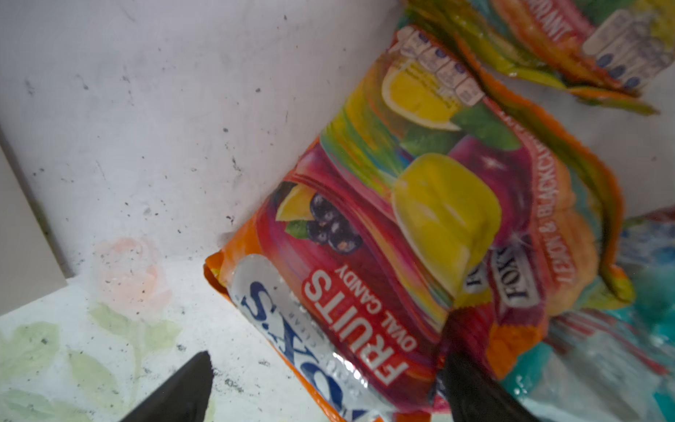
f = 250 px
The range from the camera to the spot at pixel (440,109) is 3 inches.
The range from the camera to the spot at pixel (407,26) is 4 inches.
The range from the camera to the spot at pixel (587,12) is 3 inches.
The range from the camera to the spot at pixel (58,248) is 5 inches.
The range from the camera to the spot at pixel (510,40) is 4 inches.
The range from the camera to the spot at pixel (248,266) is 4 inches.
